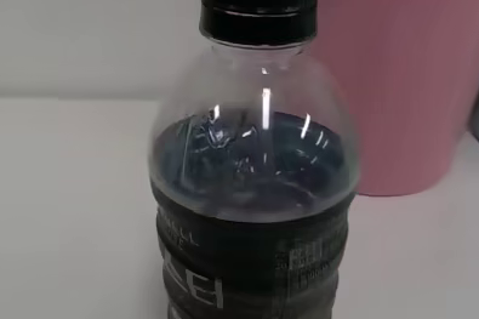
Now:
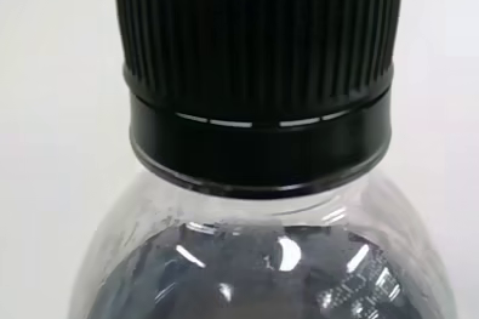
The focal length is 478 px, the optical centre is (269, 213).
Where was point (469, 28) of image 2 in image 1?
out of view
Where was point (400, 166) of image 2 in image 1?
out of view
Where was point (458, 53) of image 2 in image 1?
out of view
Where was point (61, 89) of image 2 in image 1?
out of view
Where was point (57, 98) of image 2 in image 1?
out of view
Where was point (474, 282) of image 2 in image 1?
out of view
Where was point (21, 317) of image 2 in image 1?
out of view
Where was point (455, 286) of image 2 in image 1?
out of view
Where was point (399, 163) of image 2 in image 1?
out of view
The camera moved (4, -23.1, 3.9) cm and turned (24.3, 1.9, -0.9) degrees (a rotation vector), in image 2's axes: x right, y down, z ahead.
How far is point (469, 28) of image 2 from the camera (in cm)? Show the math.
In image 1: out of view, so can't triangulate
Depth by eye ≈ 34.2 cm
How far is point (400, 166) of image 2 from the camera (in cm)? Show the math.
In image 1: out of view, so can't triangulate
Depth by eye ≈ 36.4 cm
